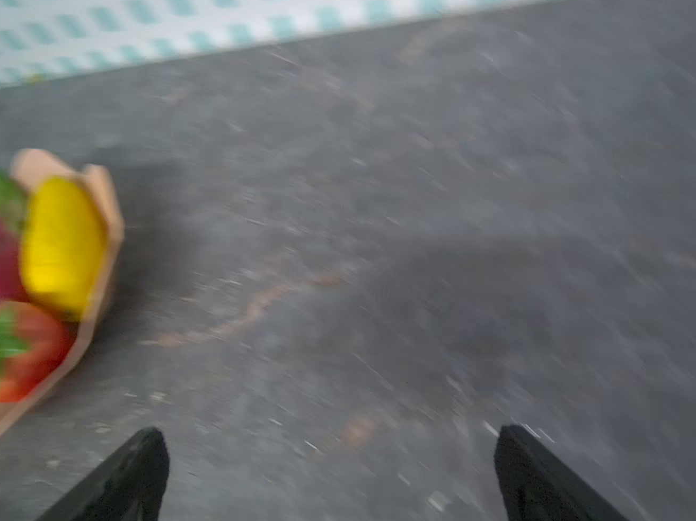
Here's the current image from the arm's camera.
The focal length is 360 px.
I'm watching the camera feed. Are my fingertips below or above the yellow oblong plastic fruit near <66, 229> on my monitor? The fingertips appear below the yellow oblong plastic fruit near <66, 229> in the image.
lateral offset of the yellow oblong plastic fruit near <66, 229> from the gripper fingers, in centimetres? About 19.3 centimetres to the left.
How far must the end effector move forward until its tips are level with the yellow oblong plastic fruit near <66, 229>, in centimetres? The yellow oblong plastic fruit near <66, 229>: 18.2 centimetres.
